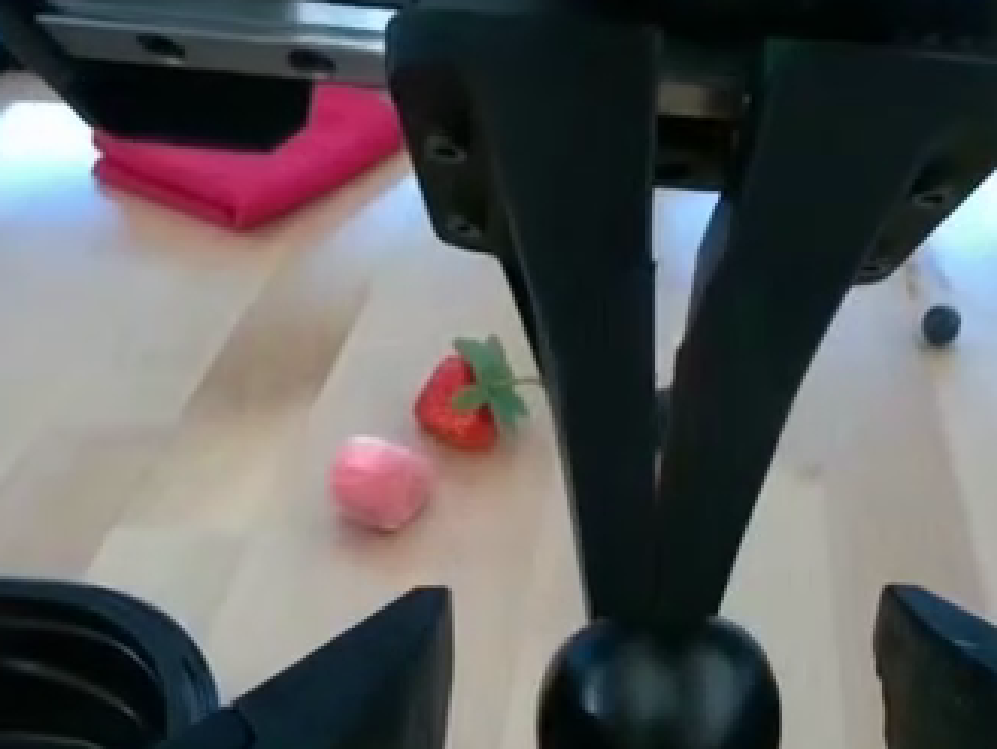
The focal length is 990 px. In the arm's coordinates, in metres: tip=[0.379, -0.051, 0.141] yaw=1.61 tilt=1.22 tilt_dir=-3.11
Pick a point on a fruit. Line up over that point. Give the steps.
Fruit: pixel (659, 744)
Going straight down, the gripper lands at: (672, 639)
Gap right in the picture ≈ -0.003 m
Gap up in the picture ≈ -0.014 m
Picture right, in the arm's axes = (cos(yaw), sin(yaw)) = (cos(1.61), sin(1.61)) = (-0.039, 0.999)
Picture up, in the arm's axes = (-sin(yaw), cos(yaw)) = (-0.999, -0.039)
Move = gap right × picture right + gap up × picture up = -0.003 × (-0.039, 0.999) + (-0.014) × (-0.999, -0.039) = (0.014, -0.002) m
Target = tip + move = (0.379, -0.051) + (0.014, -0.002) = (0.393, -0.053) m
Distance to move = √(0.014² + (-0.002)²) = 0.014 m
Lined up before moving (within 0.02 m)? 0.014 < 0.02, so yes
